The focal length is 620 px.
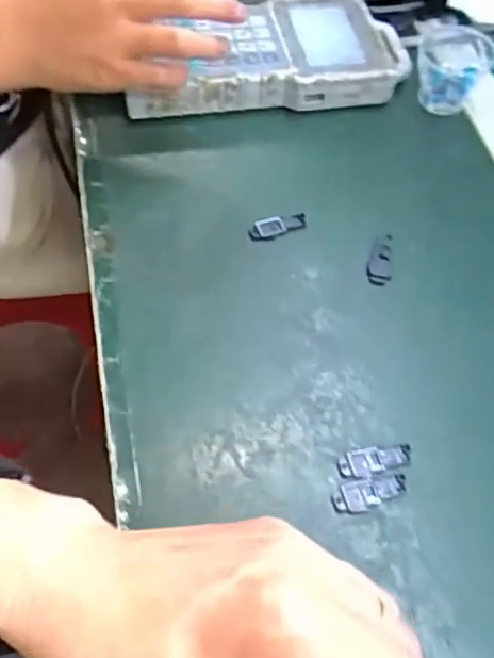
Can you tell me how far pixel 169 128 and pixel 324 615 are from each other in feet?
1.270

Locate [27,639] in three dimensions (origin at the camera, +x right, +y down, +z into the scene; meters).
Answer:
(-0.066, 0.093, 0.183)

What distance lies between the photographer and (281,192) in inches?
16.98

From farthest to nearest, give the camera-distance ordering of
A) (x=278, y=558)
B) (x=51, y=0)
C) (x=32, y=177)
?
1. (x=32, y=177)
2. (x=51, y=0)
3. (x=278, y=558)

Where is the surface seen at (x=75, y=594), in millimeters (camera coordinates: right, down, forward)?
(-52, 80, 184)

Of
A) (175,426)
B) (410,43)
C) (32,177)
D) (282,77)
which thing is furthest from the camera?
(32,177)

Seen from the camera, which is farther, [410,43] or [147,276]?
[410,43]

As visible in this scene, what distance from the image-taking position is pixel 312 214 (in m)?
0.425

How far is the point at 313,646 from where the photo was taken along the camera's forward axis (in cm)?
16.3

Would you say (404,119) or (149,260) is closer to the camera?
(149,260)

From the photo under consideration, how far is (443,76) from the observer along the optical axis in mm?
479

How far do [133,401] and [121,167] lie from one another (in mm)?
185

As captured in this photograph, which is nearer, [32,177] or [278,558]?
[278,558]

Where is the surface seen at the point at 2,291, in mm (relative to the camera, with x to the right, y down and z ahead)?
(-272, -42, 694)

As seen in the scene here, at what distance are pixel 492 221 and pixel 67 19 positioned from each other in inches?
12.10

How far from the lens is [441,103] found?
49.1cm

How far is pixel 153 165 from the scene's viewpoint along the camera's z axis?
45.0cm

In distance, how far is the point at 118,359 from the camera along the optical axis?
1.185 ft

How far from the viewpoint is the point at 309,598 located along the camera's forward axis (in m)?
0.171

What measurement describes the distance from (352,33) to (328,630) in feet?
1.511

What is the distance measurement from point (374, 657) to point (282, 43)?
0.438 metres

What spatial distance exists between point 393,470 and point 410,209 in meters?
0.192

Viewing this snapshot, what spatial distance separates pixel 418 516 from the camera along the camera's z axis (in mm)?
322
